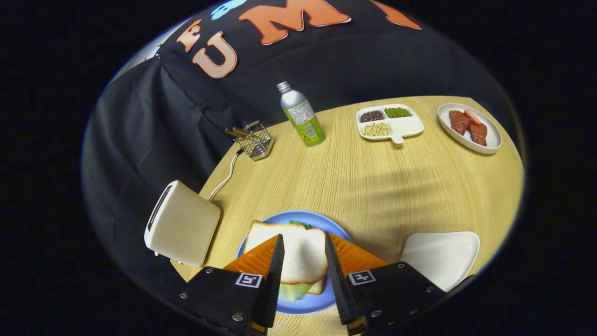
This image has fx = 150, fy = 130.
Looking through the camera, the surface at 387,137 is about 0.279 meters away.
The image puts the table located at 373,177 at a depth of 0.249 meters.
Between the bottom bread located at 317,287 and the toaster located at 183,224, the one lying at greater depth is the toaster.
The range from the camera to the bottle located at 303,116 is 0.325 meters.
